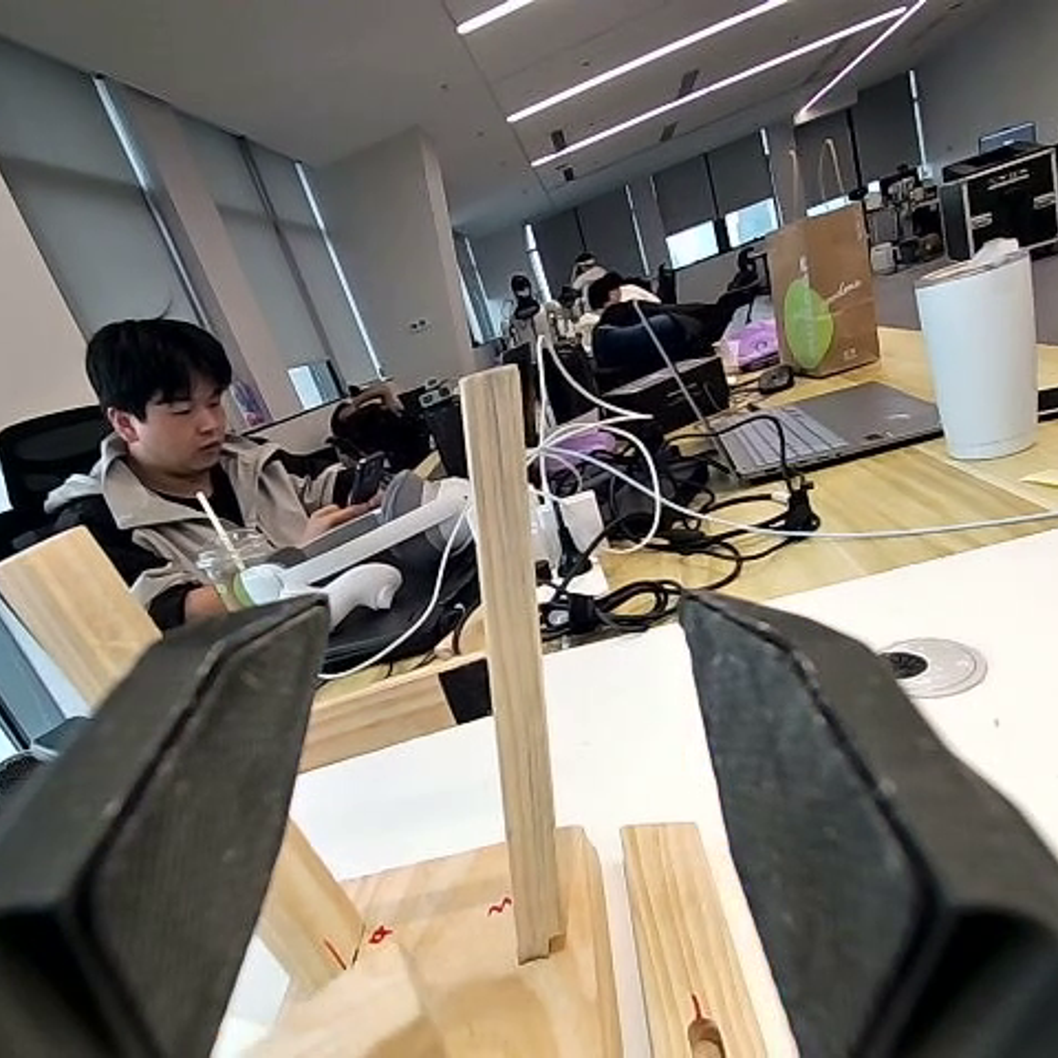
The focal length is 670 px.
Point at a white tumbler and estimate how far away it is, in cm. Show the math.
Location: (973, 303)
Endpoints: (972, 261), (990, 456)
Apparent span = √((990 − 972)² + (456 − 261)²) = 196 px
Real span ≈ 17.5 cm
Distance from the camera = focal length × real span ÷ apparent span = 670 × 17.5 ÷ 196 = 59.8 cm
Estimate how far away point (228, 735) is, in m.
0.07
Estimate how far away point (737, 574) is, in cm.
58.6
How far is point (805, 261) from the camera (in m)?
1.15
